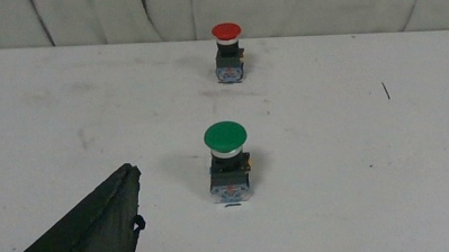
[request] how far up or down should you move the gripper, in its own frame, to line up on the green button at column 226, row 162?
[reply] 20.5 cm down
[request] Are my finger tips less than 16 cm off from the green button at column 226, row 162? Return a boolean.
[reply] false
